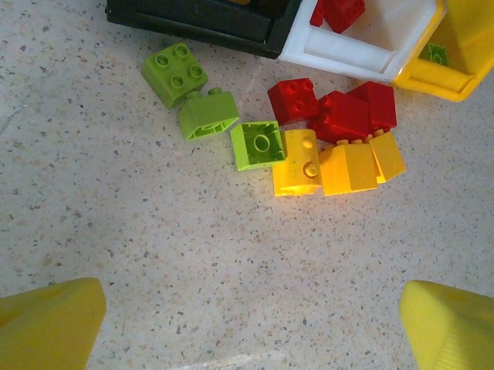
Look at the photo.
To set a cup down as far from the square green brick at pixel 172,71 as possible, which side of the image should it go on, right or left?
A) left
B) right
B
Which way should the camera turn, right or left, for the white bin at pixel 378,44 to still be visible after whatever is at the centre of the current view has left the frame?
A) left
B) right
B
